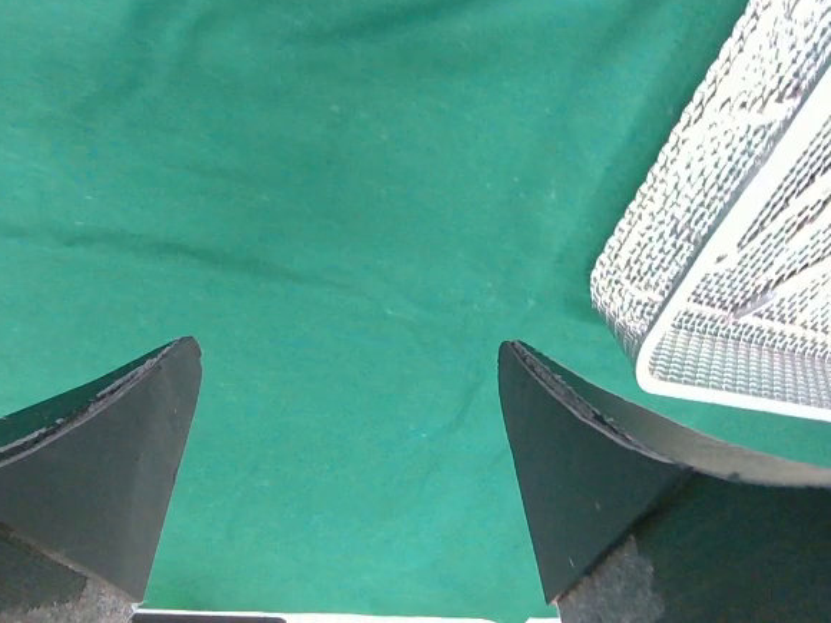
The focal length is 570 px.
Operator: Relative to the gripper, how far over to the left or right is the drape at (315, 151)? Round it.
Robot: Left 2 cm
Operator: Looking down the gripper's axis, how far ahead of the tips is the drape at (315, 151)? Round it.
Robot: Approx. 12 cm
